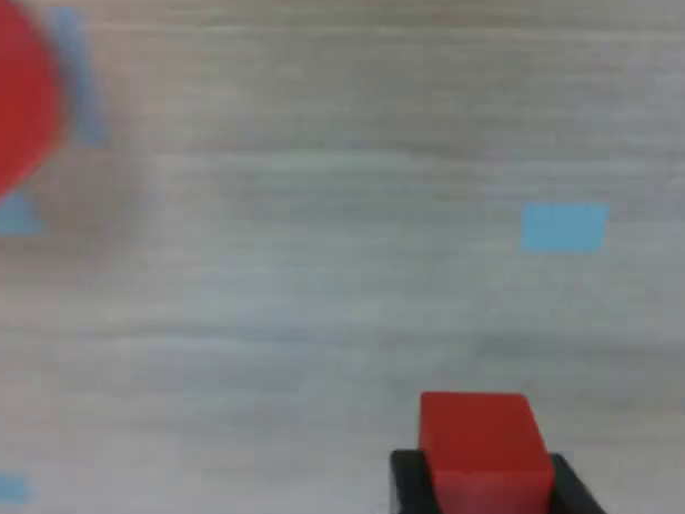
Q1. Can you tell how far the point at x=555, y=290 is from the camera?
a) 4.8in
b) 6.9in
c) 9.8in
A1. c)

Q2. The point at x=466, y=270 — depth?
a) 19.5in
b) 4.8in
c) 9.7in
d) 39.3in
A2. c)

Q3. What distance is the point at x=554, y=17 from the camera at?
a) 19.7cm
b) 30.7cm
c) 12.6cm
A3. a)

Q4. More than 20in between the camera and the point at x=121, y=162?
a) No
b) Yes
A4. a)

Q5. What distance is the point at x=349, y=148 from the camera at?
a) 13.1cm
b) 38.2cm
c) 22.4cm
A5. c)

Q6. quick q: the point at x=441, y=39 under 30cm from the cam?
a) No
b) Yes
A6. b)

